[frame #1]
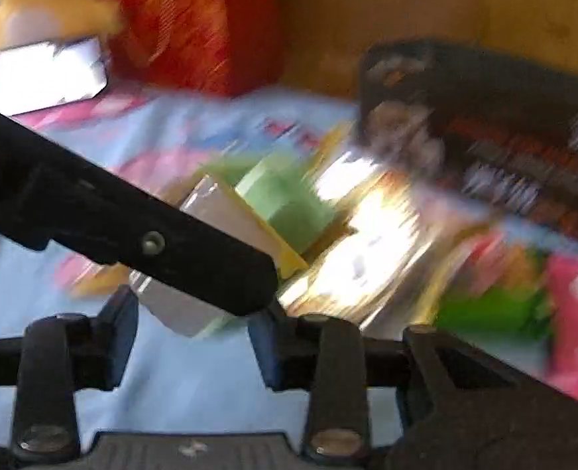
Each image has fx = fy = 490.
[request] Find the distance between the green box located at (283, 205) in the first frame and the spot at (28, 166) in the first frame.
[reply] 0.144 m
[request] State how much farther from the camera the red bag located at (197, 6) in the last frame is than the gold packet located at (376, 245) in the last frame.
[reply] 0.258 m
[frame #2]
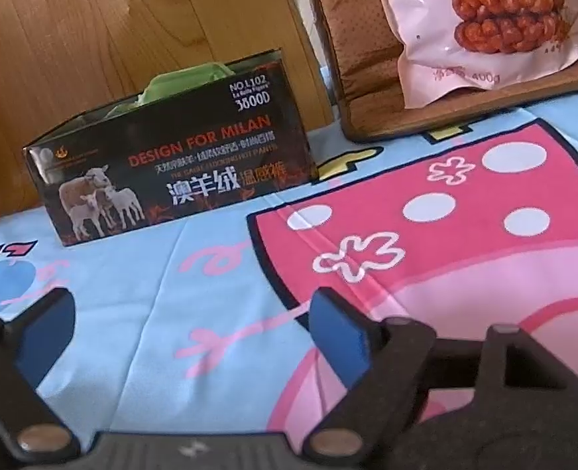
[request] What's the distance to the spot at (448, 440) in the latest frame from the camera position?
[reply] 0.060 m
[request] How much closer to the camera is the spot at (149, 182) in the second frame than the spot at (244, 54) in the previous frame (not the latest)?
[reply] 0.178 m
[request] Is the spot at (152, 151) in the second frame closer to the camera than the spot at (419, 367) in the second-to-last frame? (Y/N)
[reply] N
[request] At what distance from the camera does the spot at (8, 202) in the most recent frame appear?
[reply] 0.509 m
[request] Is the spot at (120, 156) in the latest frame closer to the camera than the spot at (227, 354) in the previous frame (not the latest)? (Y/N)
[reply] N
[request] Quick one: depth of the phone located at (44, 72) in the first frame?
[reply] 0.482 m
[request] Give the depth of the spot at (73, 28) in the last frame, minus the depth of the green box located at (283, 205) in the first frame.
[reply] 0.207 m
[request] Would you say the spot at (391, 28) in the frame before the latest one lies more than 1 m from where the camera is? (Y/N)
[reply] N
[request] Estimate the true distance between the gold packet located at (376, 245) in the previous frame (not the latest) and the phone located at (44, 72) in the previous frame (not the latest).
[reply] 0.452 m
